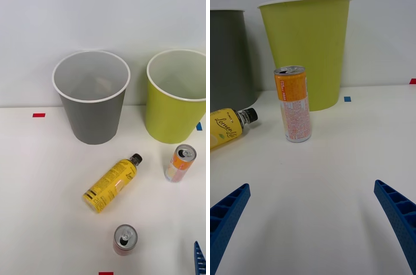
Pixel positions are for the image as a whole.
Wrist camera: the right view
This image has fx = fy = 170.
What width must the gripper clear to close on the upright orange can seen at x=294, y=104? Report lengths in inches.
~1.9 in.
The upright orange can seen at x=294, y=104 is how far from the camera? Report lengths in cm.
~28.3 cm.
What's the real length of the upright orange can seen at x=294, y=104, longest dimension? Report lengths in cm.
~13.8 cm.
